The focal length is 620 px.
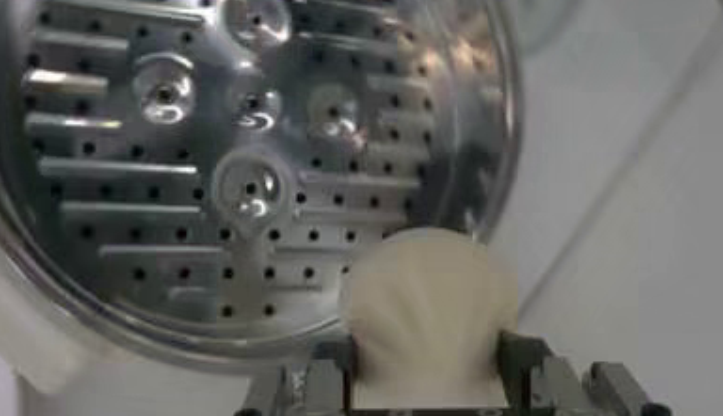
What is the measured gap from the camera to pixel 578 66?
0.670 metres

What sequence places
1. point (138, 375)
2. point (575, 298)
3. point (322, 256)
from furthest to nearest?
point (575, 298), point (138, 375), point (322, 256)

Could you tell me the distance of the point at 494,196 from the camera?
1.200ft

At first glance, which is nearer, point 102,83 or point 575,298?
point 102,83

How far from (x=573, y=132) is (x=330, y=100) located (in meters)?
0.352

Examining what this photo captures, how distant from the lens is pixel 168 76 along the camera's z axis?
1.243 ft

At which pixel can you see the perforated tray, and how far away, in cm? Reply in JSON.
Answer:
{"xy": [221, 134], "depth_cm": 38.5}

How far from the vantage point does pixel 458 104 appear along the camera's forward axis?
0.412m

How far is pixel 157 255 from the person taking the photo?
14.43 inches

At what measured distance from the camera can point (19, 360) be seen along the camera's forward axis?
0.296 metres

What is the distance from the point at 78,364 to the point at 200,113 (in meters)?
0.159

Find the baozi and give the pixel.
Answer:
(426, 304)

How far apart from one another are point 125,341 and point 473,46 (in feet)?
0.877

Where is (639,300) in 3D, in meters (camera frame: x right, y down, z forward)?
(0.274, 0.091, 0.592)

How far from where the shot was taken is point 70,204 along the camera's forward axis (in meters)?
0.354

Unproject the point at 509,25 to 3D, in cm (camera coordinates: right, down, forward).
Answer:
(9.2, -11.3, 37.8)

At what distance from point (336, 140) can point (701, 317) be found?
0.423 meters

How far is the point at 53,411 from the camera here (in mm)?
463

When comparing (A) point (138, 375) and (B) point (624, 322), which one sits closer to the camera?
(A) point (138, 375)
